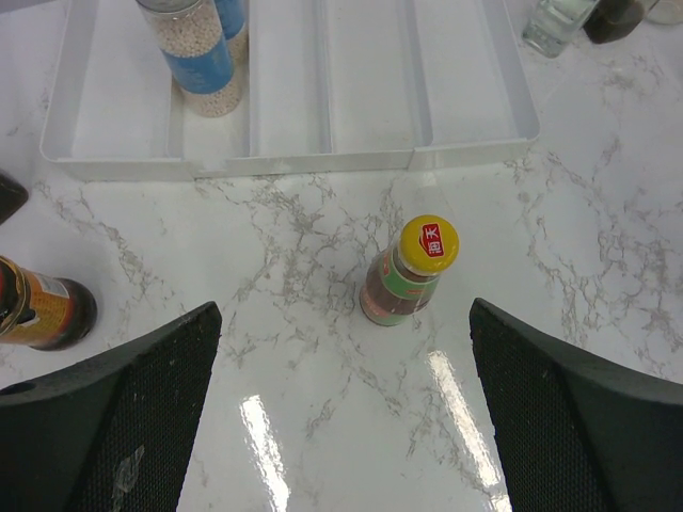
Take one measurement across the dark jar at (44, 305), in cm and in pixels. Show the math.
Real span ≈ 6.1 cm
Opposite edges: (36, 348), (50, 276)
Apparent span = √((50 - 36)² + (348 - 276)²) = 73 px
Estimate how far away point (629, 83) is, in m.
0.491
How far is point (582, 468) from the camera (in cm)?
7.7
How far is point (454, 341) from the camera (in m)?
0.403
